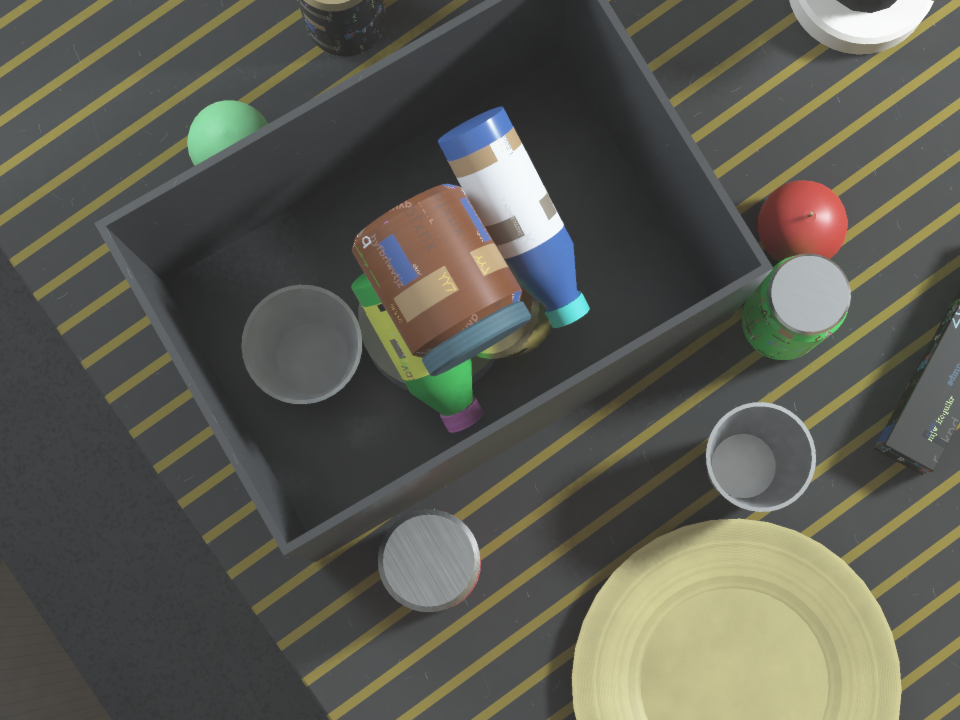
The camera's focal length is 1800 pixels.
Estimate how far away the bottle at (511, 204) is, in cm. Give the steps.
Real size ≈ 16.0 cm
Edge pixels: (468, 120), (573, 321)
Size in the image = √((573 - 468)² + (321 - 120)²) = 227 px
Depth = focal length · real size / size in the image = 1800 · 16.0 / 227 = 126.9 cm
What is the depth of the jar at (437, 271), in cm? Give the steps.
Real size ≈ 11.2 cm
Edge pixels: (398, 205), (483, 350)
Size in the image = √((483 - 398)² + (350 - 205)²) = 168 px
Depth = focal length · real size / size in the image = 1800 · 11.2 / 168 = 120.0 cm
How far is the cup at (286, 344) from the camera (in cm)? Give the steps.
Real size ≈ 8.9 cm
Edge pixels: (242, 344), (361, 344)
Size in the image = 361 - 242 = 119 px
Depth = focal length · real size / size in the image = 1800 · 8.9 / 119 = 134.6 cm
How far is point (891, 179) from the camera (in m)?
1.442
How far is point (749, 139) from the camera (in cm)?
144.7
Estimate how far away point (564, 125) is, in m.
1.446
